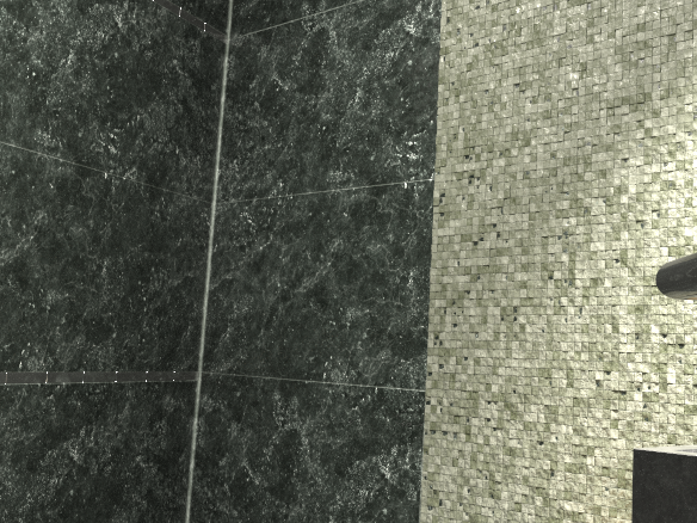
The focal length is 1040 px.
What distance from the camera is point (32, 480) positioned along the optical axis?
9.09 ft

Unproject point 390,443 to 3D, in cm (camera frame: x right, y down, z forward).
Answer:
(11, 47, 277)

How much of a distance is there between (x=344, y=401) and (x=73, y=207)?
2.94ft

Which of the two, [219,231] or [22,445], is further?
[219,231]

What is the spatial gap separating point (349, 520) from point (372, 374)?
0.39 m

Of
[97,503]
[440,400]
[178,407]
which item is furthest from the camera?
[178,407]

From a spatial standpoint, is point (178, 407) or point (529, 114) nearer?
point (529, 114)

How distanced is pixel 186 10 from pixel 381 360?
132 cm

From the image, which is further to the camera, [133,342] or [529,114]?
[133,342]

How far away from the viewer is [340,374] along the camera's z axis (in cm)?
295

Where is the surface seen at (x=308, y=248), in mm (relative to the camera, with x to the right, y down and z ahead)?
(-115, -39, 3115)

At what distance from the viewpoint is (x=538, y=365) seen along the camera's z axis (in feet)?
7.90

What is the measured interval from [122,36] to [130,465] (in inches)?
48.6

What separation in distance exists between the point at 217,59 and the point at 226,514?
4.79 feet

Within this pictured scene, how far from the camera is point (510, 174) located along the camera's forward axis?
2532mm

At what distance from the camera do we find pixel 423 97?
2802 mm

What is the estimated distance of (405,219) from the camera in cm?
281

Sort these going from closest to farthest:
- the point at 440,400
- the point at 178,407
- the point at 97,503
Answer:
the point at 440,400 < the point at 97,503 < the point at 178,407

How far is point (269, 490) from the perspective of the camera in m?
3.14

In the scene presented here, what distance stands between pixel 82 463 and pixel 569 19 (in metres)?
1.75

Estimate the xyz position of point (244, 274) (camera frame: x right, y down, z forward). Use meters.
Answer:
(-0.32, 0.04, 3.35)

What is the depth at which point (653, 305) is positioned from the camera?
2186 mm

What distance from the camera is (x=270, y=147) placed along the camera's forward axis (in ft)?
10.9
